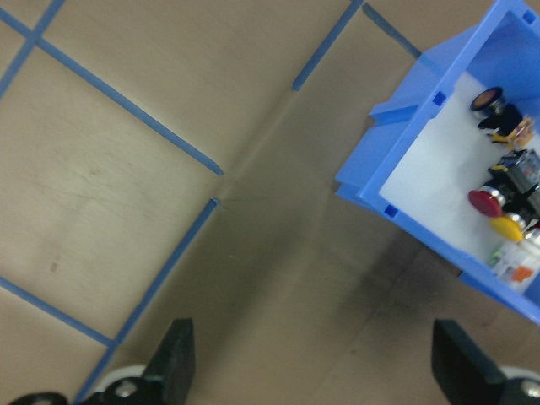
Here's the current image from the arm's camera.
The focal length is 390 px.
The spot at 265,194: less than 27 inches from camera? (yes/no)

yes

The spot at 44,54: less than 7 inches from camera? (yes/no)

no

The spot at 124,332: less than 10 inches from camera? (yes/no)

no

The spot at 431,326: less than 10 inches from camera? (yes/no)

no

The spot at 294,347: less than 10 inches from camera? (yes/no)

no

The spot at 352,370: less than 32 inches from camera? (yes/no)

yes

